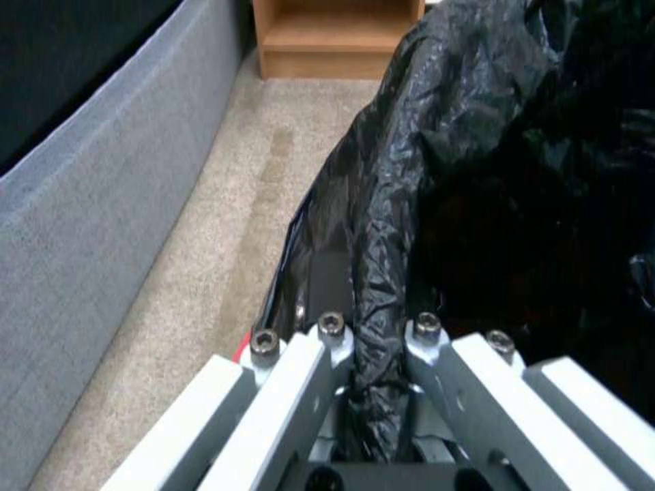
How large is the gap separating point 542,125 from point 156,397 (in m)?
0.424

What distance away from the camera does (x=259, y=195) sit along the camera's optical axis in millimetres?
601

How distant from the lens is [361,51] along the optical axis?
820 millimetres

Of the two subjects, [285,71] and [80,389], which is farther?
[285,71]

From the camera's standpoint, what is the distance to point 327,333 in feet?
0.316

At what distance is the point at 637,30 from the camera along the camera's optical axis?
147mm

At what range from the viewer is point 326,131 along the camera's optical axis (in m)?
0.722

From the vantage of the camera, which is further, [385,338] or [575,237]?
[575,237]

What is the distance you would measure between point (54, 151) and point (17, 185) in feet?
0.159

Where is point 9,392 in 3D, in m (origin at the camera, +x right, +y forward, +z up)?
(-0.300, 0.308, -0.103)

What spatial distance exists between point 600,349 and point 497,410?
20.5 cm

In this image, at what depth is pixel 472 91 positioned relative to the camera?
0.138 meters

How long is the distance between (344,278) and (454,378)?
42 mm

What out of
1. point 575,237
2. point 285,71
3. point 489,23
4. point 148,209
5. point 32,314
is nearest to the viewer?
point 489,23

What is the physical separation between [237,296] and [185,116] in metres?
0.275

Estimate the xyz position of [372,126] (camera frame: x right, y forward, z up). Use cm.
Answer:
(2.0, 15.0, 4.0)

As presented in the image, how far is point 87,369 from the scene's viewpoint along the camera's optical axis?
393 millimetres

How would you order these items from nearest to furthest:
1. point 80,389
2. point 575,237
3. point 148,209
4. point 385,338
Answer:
point 385,338, point 575,237, point 80,389, point 148,209

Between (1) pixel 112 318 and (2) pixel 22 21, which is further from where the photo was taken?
(1) pixel 112 318

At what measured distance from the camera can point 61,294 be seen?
354mm

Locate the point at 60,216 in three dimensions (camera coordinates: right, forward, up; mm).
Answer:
(-285, 348, 23)

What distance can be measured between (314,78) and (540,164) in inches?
29.82

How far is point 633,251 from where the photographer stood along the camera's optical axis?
0.193m
